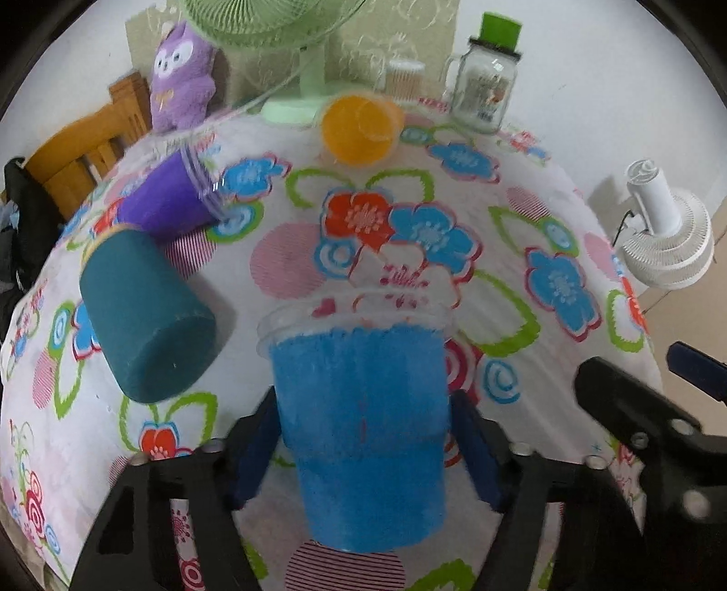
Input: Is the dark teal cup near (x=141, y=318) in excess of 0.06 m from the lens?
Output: Yes.
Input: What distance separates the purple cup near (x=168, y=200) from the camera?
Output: About 0.141 m from the camera.
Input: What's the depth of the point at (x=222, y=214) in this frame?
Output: It's 0.179 m away.
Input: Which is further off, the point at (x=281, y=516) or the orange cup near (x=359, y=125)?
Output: I think the orange cup near (x=359, y=125).
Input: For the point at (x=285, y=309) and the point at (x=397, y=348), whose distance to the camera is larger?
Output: That would be the point at (x=285, y=309).
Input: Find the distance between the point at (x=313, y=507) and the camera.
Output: It's 0.075 m away.
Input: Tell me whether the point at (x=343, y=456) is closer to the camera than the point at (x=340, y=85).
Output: Yes.
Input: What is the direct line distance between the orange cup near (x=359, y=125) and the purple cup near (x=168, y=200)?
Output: About 0.173 m, straight-line.
